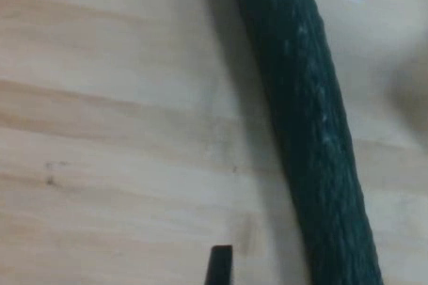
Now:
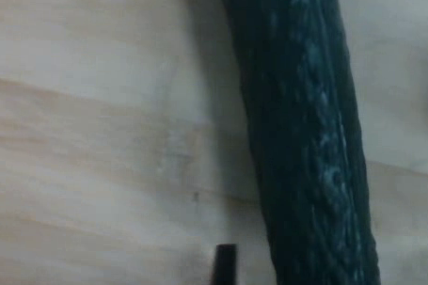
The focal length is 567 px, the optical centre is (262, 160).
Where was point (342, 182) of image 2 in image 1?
[338, 144]
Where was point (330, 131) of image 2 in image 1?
[327, 112]
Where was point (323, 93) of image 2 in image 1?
[321, 88]
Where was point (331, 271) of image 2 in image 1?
[336, 203]
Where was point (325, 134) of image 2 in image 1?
[325, 115]
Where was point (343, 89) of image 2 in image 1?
[333, 86]
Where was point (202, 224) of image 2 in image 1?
[240, 188]
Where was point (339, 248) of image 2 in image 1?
[339, 188]
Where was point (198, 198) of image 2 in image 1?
[237, 171]
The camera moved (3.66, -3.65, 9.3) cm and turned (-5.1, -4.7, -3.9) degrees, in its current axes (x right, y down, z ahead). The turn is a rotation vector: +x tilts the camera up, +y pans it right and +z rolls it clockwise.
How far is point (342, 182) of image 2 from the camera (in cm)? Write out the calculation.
Same point in image 1: (338, 144)
Lens distortion: small
With the camera's turn undone = (338, 144) rotated by (5.1, 4.7, 3.9) degrees = (389, 100)
Parallax in y = 100 - 182 = -82 px
Pixels from centre = 100 - 160 = -60 px
Depth = (focal length * move down - pixels from centre * move ahead) / parallax = (567 * (-3.65) - (-60) * 9.3) / (-82) = (-2069.55 - (-558)) / (-82) = -1511.55 / (-82) = 18.4 cm
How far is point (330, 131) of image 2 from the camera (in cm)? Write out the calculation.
Same point in image 1: (327, 112)
Lens distortion: small
With the camera's turn undone = (327, 112) rotated by (5.1, 4.7, 3.9) degrees = (381, 66)
Parallax in y = 66 - 131 = -65 px
Pixels from centre = 66 - 160 = -94 px
Depth = (focal length * move down - pixels from centre * move ahead) / parallax = (567 * (-3.65) - (-94) * 9.3) / (-65) = (-2069.55 - (-874.2)) / (-65) = -1195.35 / (-65) = 18.4 cm
